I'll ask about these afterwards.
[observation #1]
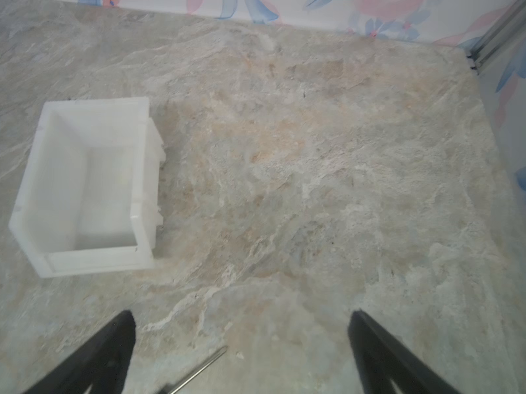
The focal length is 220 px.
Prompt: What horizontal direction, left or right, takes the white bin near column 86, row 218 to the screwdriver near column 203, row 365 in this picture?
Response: right

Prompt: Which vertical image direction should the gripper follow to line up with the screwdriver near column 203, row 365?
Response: down

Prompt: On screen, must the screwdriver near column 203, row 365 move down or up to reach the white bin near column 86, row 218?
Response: up

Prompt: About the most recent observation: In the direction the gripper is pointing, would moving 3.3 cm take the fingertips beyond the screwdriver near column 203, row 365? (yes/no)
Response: no

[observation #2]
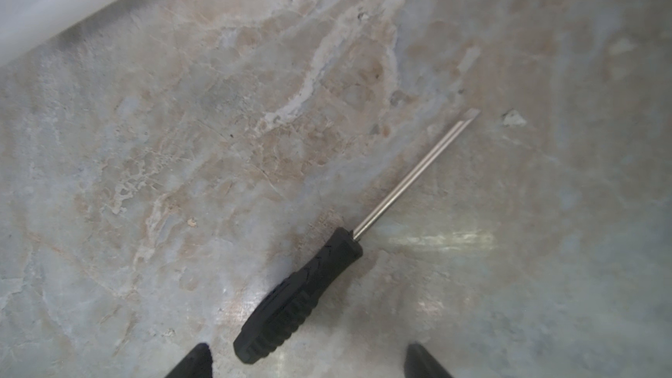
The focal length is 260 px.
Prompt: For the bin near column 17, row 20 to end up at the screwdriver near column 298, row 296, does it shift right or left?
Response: right

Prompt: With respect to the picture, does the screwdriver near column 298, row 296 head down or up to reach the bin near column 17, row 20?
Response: up

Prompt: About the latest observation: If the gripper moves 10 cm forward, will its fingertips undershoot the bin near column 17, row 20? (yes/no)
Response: no

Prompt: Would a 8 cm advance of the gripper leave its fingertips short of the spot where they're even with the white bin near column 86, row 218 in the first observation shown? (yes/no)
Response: yes

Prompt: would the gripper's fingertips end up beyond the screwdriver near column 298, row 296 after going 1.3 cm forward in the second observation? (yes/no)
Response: no

